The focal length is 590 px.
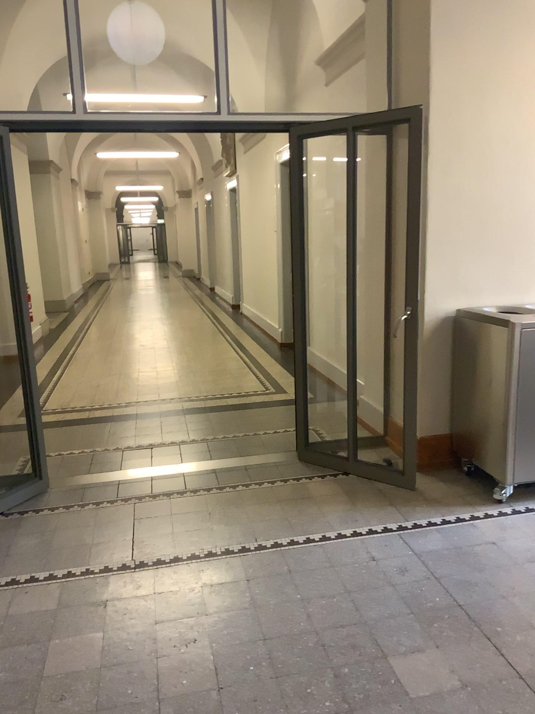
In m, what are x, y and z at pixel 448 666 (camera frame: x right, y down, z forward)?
(0.63, 1.10, 2.05)

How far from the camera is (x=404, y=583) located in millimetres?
2537

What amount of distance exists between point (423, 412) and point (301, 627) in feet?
6.05

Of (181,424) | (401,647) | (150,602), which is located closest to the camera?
(401,647)

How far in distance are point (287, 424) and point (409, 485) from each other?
1.41 m

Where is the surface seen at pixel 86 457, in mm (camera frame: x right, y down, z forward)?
(-1241, 746, 4082)

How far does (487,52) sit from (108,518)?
3.34 m

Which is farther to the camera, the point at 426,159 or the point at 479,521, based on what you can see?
the point at 426,159

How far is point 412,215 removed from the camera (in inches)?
125

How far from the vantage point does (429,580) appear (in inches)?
100

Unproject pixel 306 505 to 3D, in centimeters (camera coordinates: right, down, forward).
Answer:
(22, 87, 331)

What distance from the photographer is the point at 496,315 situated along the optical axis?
3.43 m

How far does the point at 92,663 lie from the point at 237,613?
57 cm

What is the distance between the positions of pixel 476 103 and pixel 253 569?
281cm

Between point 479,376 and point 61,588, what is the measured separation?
2.38 m

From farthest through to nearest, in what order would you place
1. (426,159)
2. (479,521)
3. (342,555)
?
1. (426,159)
2. (479,521)
3. (342,555)

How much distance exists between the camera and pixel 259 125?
352cm

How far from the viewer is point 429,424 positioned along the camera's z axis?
12.4 feet

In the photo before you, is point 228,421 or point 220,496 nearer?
point 220,496

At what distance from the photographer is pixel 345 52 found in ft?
15.5

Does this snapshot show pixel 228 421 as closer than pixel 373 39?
No

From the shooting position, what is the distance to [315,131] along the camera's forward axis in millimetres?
3467

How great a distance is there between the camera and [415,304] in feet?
10.7
